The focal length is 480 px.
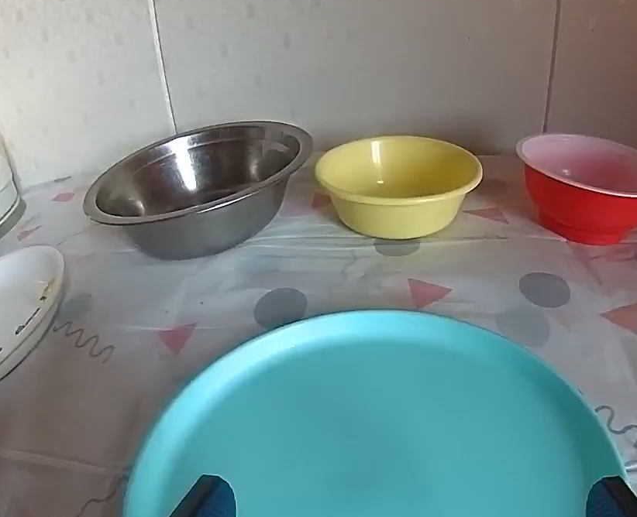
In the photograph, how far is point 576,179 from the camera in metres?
0.336

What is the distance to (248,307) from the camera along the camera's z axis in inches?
10.80

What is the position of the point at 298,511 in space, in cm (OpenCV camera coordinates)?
(-1.1, 9.6, 16.5)

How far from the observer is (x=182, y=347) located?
0.837 feet

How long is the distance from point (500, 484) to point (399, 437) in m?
0.047

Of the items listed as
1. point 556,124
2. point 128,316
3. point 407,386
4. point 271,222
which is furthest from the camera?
point 556,124

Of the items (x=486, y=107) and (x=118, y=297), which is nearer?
(x=118, y=297)

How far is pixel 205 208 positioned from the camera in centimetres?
27.7

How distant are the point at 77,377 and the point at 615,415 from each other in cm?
28.8

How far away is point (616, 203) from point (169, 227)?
0.917 feet

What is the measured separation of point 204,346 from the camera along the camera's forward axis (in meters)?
0.253

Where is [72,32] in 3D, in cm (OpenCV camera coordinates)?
(-27.7, -25.5, 43.0)

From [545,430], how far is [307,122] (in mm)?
388

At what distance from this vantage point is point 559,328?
22.9 centimetres

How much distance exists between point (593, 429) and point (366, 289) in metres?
0.149

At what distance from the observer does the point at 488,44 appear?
41.6 centimetres

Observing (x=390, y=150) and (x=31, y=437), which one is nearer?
(x=31, y=437)

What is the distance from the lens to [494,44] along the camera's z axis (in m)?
0.416

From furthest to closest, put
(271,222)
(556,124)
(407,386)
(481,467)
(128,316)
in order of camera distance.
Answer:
(556,124), (271,222), (128,316), (407,386), (481,467)

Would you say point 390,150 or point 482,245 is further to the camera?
point 390,150

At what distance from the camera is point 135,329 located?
274 millimetres

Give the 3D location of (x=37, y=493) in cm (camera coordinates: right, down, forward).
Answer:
(-14.4, 10.3, 18.3)

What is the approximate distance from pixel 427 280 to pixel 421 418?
0.101m
